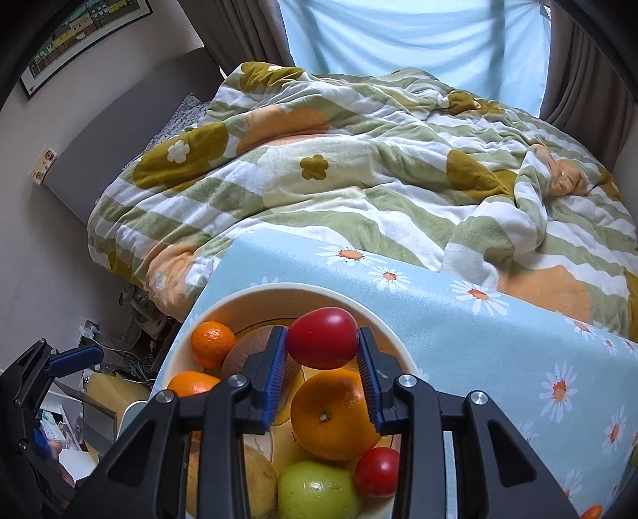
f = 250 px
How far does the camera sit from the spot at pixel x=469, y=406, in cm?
Looking through the camera, the spot at pixel x=469, y=406 is about 6.1 cm away.

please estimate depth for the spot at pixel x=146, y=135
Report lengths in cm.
The z-distance from the camera to the spot at pixel x=146, y=135 is 77.3 cm.

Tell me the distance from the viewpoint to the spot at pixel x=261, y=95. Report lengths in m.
The z-distance from the camera to the spot at pixel x=261, y=95 is 0.654 m.

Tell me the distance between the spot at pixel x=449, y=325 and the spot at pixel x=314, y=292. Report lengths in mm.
In the real scene, the spot at pixel x=449, y=325 and the spot at pixel x=314, y=292 are separated by 109 mm, point to point.

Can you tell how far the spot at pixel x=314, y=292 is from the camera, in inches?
The z-distance from the camera to the spot at pixel x=314, y=292 is 6.7 in.

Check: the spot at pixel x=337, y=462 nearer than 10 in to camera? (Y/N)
Y

